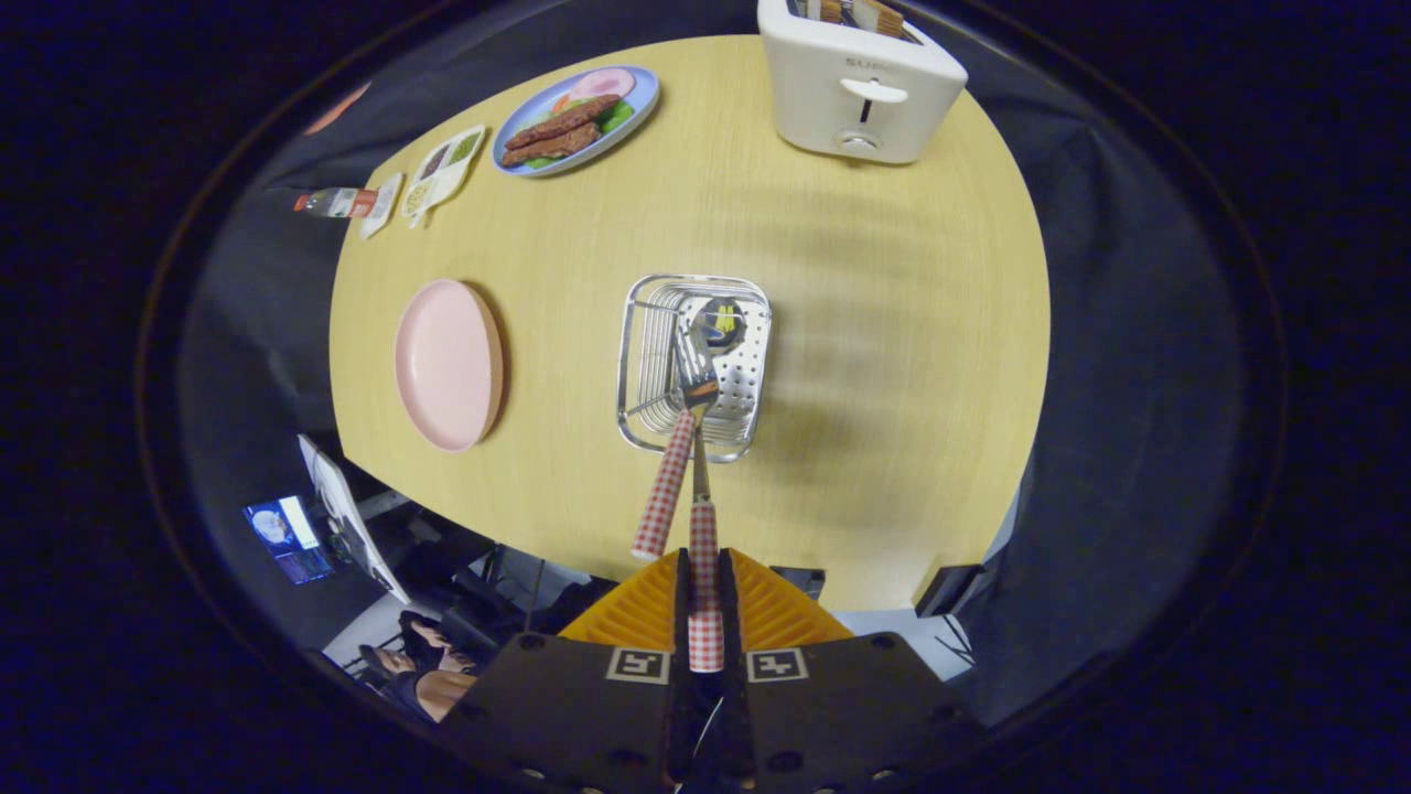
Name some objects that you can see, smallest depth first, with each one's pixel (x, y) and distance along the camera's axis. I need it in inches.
- silver metal wire basket: [664, 320]; 10.7 in
- pink plate: [449, 352]; 12.5 in

